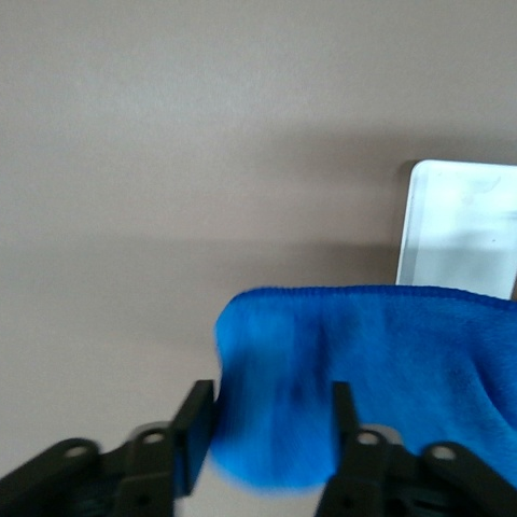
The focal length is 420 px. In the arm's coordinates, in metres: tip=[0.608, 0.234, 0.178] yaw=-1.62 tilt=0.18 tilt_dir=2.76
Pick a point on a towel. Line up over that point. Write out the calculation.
Towel: pixel (493, 376)
Going straight down, the gripper lands at: (271, 420)
Offset right in the picture ~ 0.087 m
Offset up in the picture ~ 0.015 m
Picture right, in the arm's axes = (cos(yaw), sin(yaw)) = (cos(-1.62), sin(-1.62)) = (-0.049, -0.999)
Picture up, in the arm's axes = (-sin(yaw), cos(yaw)) = (0.999, -0.049)
Move = offset right * picture right + offset up * picture up = 0.087 * (-0.049, -0.999) + 0.015 * (0.999, -0.049) = (0.011, -0.088) m
Goal = tip + move = (0.608, 0.234) + (0.011, -0.088) = (0.619, 0.146) m
Length of the move = sqrt(0.011**2 + (-0.088)**2) = 0.089 m
Lined up to begin with (within 0.02 m)? 0.089 >= 0.02, so no
